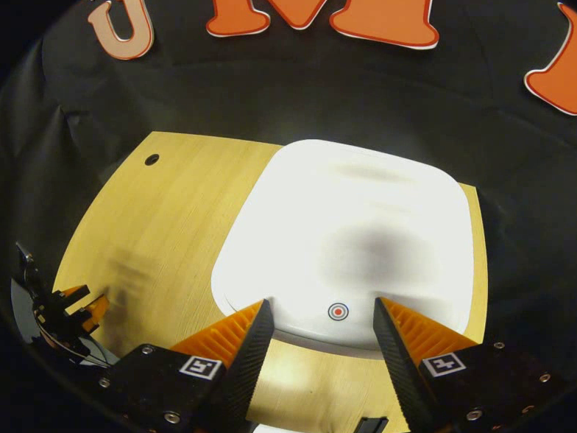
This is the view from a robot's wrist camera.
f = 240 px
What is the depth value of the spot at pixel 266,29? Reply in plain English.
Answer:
The camera's distance to the spot at pixel 266,29 comes out to 0.243 m.
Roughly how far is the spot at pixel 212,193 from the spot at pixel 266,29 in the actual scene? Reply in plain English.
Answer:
Taking depth into account, the spot at pixel 212,193 and the spot at pixel 266,29 are 0.369 m apart.
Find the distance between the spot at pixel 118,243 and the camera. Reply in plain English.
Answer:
Looking through the camera, the spot at pixel 118,243 is about 0.432 m away.
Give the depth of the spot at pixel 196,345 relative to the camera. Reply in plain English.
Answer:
From the lens, the spot at pixel 196,345 is about 0.094 m away.
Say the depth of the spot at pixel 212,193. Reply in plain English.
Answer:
The camera sees the spot at pixel 212,193 at a depth of 0.480 m.
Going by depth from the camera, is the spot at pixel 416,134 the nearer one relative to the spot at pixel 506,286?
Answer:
Yes
